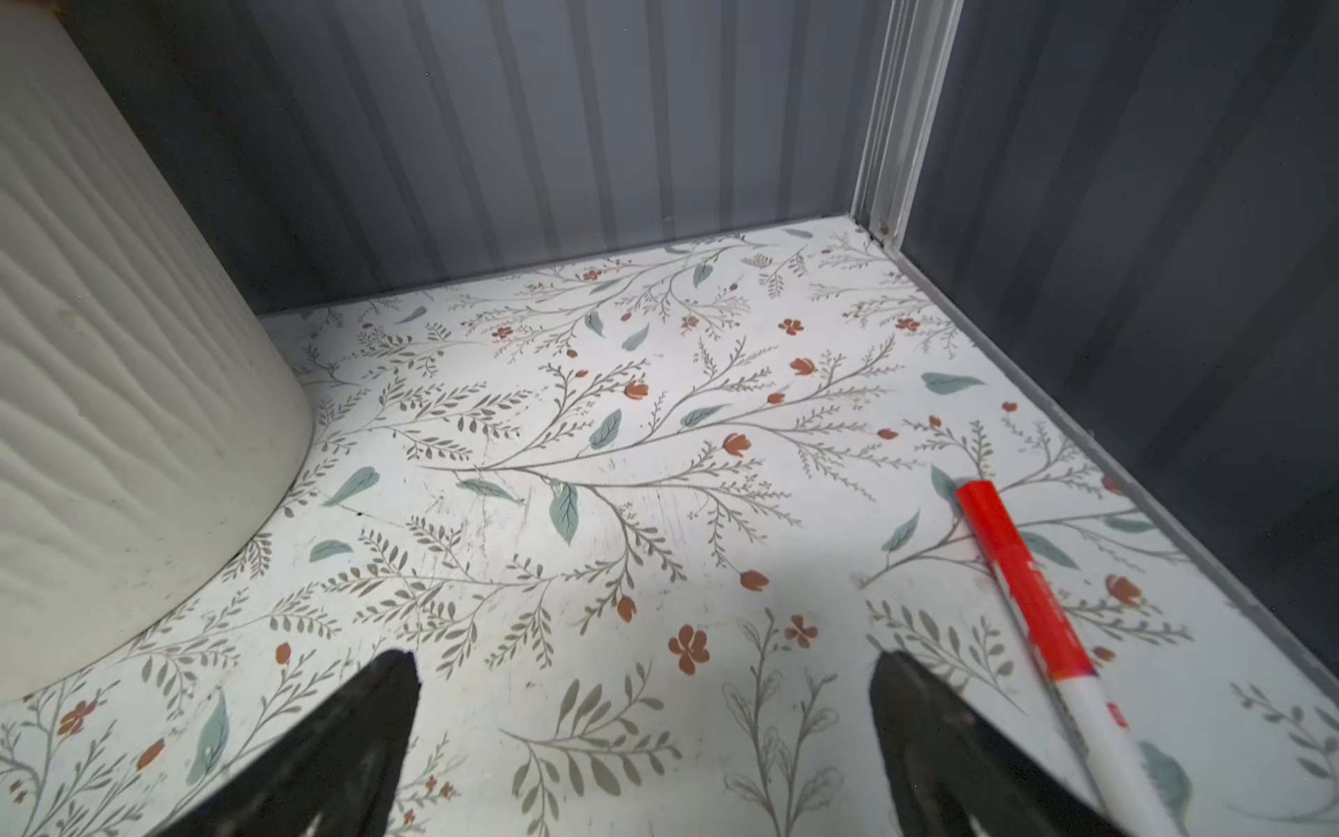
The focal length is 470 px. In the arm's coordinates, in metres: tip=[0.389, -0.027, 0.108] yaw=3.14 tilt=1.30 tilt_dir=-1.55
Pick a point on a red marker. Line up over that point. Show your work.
Red marker: at (1029, 594)
Spot straight below the gripper: (668, 793)
Error right in the picture ~ 0.140 m
Error up in the picture ~ 0.049 m
Picture right, in the arm's axes = (cos(yaw), sin(yaw)) = (cos(3.14), sin(3.14)) = (-1.000, 0.002)
Picture up, in the arm's axes = (-sin(yaw), cos(yaw)) = (-0.002, -1.000)
Move = error right * picture right + error up * picture up = 0.140 * (-1.000, 0.002) + 0.049 * (-0.002, -1.000) = (-0.140, -0.049) m
Target = tip + move = (0.389, -0.027) + (-0.140, -0.049) = (0.249, -0.076) m
Length of the move = sqrt((-0.140)**2 + (-0.049)**2) = 0.148 m
Lined up before the move (within 0.02 m)? 0.148 >= 0.02, so no
